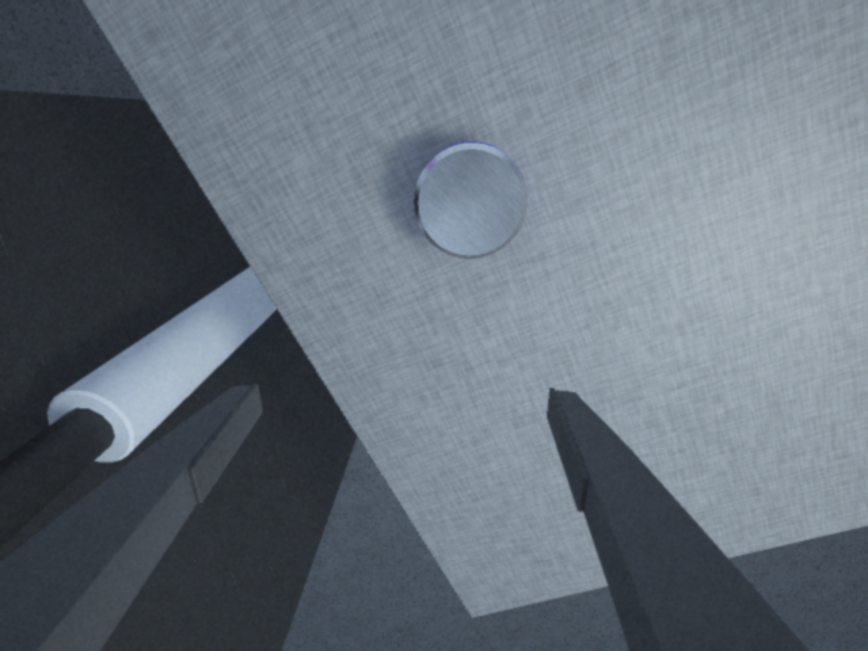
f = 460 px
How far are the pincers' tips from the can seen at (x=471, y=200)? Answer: That's about 26.5 centimetres.
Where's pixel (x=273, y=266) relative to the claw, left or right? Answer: Left, no doubt.
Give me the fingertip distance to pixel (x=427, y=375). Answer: I'd put it at 34.5 centimetres.
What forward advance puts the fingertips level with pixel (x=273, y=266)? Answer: 30.6 centimetres or so.
